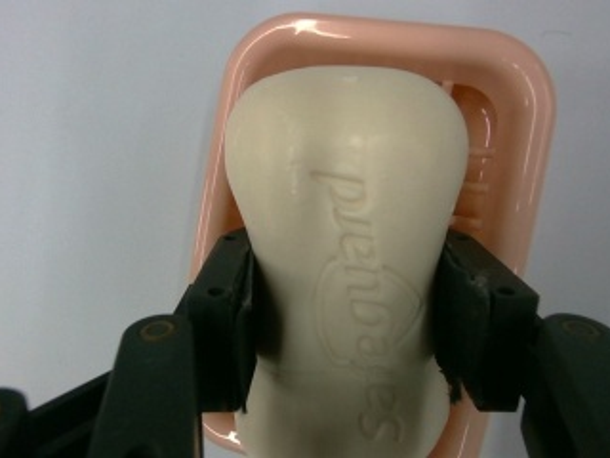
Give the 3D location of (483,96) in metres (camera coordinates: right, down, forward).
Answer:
(0.048, -0.036, 0.110)

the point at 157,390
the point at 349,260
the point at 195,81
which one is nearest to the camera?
the point at 157,390

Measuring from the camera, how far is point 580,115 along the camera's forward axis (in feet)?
0.413

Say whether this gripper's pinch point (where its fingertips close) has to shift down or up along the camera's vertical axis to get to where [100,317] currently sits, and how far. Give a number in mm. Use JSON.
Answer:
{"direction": "down", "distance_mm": 28}

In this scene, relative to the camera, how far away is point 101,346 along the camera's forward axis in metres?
0.165

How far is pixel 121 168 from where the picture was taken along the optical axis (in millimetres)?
161

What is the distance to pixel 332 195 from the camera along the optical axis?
0.074m

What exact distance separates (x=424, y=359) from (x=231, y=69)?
92 millimetres

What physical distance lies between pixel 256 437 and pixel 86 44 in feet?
0.518

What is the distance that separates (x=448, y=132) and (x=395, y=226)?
0.066 ft

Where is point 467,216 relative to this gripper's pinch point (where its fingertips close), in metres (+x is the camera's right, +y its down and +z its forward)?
(0.034, -0.011, 0.000)

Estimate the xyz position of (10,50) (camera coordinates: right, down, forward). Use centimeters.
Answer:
(-12.2, -7.4, 17.1)

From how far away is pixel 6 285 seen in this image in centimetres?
17.5

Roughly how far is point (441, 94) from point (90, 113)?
140mm

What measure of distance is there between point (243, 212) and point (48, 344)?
0.138m

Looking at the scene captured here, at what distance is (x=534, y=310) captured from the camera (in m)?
0.068

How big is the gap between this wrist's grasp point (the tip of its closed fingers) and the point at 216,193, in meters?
0.041

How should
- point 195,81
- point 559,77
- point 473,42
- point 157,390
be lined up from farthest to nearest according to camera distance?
point 195,81 → point 559,77 → point 473,42 → point 157,390

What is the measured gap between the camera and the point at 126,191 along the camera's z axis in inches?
6.33

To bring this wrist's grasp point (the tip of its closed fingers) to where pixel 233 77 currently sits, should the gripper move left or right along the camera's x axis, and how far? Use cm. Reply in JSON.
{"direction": "left", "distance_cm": 3.1}

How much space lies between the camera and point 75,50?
164mm

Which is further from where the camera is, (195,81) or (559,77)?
(195,81)

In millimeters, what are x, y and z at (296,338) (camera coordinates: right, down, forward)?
(-2, 22, 81)

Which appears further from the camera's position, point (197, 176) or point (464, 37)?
point (197, 176)

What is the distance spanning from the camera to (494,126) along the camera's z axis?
110 millimetres

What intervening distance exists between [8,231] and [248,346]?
0.149 m
